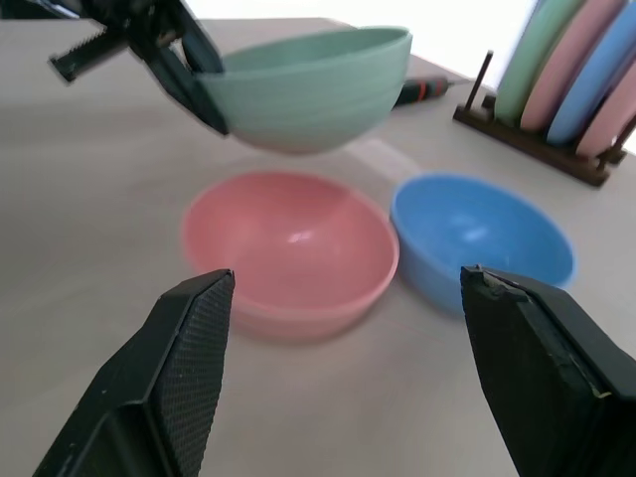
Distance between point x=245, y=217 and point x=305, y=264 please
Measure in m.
0.055
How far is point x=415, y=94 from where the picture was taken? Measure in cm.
57.7
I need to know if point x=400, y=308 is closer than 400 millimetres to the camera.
yes
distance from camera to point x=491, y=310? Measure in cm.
8.3
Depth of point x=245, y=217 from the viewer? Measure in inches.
11.1
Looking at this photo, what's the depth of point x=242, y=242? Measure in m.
0.278
